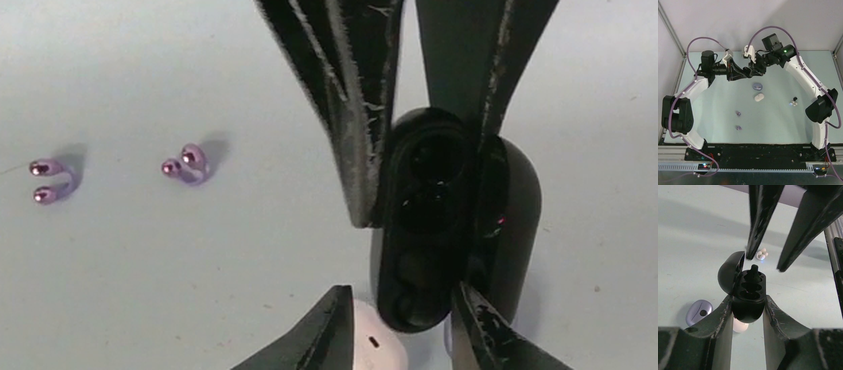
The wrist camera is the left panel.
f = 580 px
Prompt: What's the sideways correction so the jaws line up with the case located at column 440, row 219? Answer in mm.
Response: Maybe 10 mm to the right.

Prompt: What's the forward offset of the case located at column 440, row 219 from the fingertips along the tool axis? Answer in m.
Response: 0.018 m forward.

